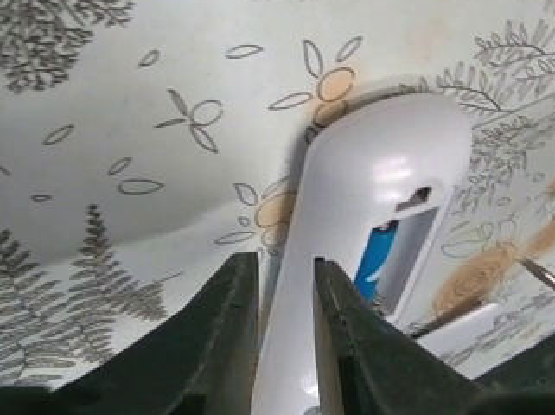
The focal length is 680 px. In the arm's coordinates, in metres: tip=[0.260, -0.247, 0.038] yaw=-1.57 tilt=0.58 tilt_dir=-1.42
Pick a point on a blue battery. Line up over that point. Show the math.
Blue battery: pixel (379, 244)
Going straight down, the gripper lands at: (236, 210)
Offset right in the picture ≈ 0.029 m
Offset up in the picture ≈ -0.011 m
Picture right, in the arm's axes = (cos(yaw), sin(yaw)) = (cos(-1.57), sin(-1.57)) = (0.001, -1.000)
Picture up, in the arm's axes = (-sin(yaw), cos(yaw)) = (1.000, 0.001)
Move = offset right × picture right + offset up × picture up = 0.029 × (0.001, -1.000) + (-0.011) × (1.000, 0.001) = (-0.011, -0.029) m
New position = tip + move = (0.260, -0.247) + (-0.011, -0.029) = (0.249, -0.276) m
Distance to move = √((-0.011)² + (-0.029)²) = 0.031 m
Lined up before moving (within 0.02 m)? 0.031 ≥ 0.02, so no
